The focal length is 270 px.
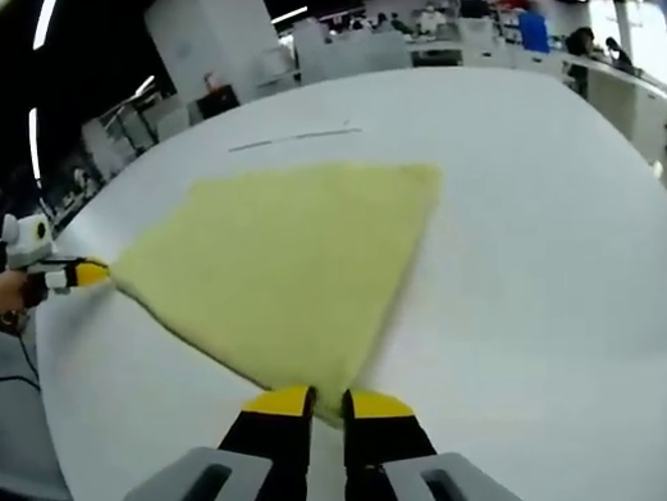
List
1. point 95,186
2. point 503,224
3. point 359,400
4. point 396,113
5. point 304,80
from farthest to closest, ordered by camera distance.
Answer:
point 95,186 > point 304,80 > point 396,113 > point 503,224 > point 359,400

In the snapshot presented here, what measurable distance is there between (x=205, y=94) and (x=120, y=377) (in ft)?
10.83

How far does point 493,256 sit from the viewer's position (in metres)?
0.15

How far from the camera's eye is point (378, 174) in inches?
9.72

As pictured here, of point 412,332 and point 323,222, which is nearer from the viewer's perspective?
point 412,332

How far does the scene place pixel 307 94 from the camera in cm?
77.3

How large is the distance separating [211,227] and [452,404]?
10.33 inches

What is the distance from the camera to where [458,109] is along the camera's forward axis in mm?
345

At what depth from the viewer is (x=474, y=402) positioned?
0.09 m

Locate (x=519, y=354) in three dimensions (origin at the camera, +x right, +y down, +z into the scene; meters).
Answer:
(0.090, 0.048, 0.101)

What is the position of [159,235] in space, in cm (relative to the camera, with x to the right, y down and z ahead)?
(-22.5, -2.2, 30.1)

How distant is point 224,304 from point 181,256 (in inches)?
4.14

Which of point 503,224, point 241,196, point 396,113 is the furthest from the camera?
point 396,113

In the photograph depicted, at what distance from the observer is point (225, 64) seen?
2219 mm

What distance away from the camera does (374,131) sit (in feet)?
1.13

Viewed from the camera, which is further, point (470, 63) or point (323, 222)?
point (470, 63)

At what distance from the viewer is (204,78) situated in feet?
7.46

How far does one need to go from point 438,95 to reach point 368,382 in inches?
19.60

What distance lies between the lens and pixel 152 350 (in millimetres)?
169

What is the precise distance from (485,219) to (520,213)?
0.100ft

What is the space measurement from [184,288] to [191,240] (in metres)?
0.07

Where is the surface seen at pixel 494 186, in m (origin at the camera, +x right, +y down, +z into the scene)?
(0.134, -0.054, 0.194)

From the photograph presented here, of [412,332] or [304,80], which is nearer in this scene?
[412,332]
